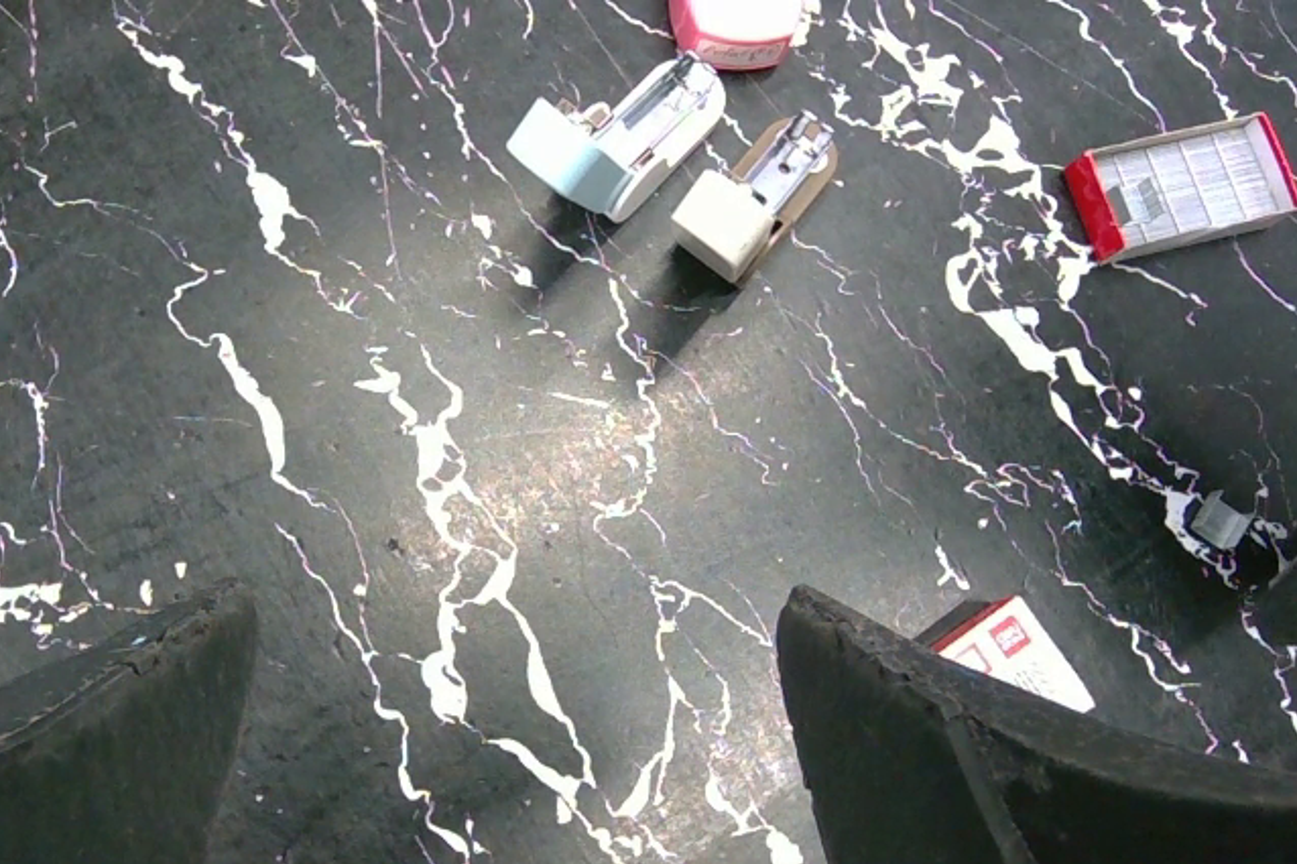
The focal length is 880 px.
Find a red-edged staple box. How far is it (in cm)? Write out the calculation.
Pixel: (1182, 188)
Edge pixels: (1077, 211), (1287, 163)
Apparent size = √((1287 − 1077)² + (211 − 163)²) = 215 px
Real size ≈ 7.2 cm
Depth = focal length × real size / apparent size = 880 × 7.2 / 215 = 29.5 cm
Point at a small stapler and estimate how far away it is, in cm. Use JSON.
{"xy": [600, 151], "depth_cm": 22.1}
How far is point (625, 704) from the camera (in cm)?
26.1
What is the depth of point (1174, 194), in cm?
29.7
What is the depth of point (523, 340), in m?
0.280
